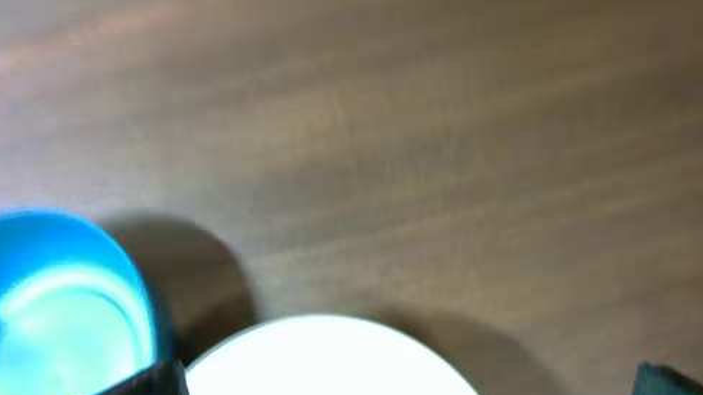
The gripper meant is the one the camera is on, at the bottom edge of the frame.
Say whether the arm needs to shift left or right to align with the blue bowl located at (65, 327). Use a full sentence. Compared with the jaws, the blue bowl located at (65, 327) is off to the left.
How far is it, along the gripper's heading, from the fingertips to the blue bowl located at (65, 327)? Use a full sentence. In the gripper's forward direction, the gap from the tips to the blue bowl located at (65, 327) measures 17.1 cm.
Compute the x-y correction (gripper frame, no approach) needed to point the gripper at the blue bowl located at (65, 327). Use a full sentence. To center the blue bowl located at (65, 327) on the tool axis, the gripper moves 23.5 cm to the left and 12.5 cm down.
